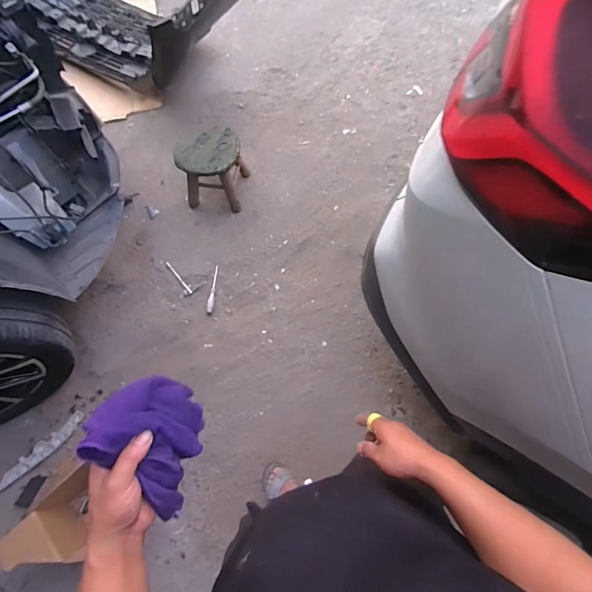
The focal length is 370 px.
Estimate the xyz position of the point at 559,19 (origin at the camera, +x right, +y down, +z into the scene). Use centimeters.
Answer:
(25.0, -26.2, 34.2)

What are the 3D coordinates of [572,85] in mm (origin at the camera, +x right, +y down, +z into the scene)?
(259, -197, 338)

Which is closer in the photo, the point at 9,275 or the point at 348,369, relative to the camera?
the point at 9,275

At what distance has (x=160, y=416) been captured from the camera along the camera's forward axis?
0.429 m

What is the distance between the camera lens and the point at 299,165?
1899 mm

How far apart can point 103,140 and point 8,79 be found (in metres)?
0.383

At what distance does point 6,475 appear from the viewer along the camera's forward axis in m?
1.356

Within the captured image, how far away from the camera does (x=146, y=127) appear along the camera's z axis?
205.3 cm

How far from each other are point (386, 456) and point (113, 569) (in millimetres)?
345

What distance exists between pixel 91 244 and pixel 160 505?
1.230 metres

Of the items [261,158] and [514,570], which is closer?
[514,570]

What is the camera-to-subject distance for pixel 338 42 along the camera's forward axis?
88.65 inches

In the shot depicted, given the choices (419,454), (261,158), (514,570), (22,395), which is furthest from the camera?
(261,158)

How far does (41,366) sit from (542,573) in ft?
4.805

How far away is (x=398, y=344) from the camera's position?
0.957 metres

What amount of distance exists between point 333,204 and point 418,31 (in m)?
1.405

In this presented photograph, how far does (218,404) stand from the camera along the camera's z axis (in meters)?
1.435

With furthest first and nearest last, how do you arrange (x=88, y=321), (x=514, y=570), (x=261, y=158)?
(x=261, y=158)
(x=88, y=321)
(x=514, y=570)

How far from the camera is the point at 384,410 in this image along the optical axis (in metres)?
1.399

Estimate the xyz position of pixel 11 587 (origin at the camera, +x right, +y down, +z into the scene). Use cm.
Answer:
(-93.4, 95.9, 125.9)

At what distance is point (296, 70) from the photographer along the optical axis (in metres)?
2.156

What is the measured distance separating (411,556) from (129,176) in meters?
2.049

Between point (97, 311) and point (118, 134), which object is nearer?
point (97, 311)
